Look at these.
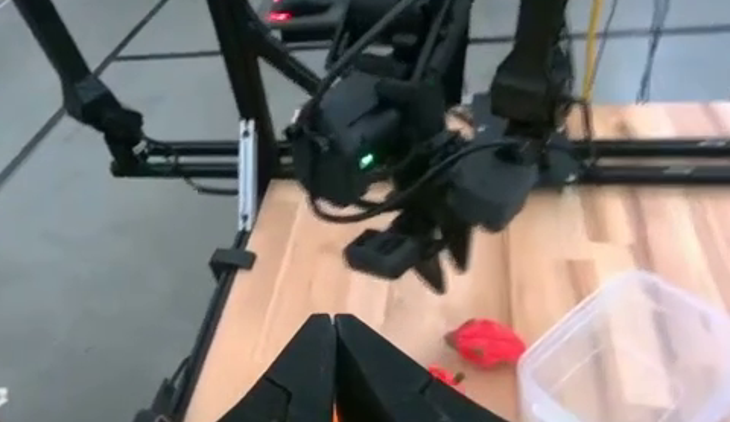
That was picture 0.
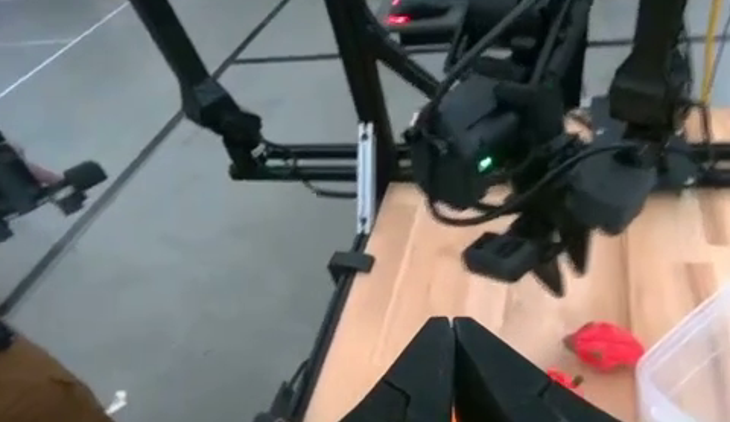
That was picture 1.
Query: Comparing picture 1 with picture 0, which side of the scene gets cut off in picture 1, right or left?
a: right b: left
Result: a: right
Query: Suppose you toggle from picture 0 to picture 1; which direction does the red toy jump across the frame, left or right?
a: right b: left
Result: a: right
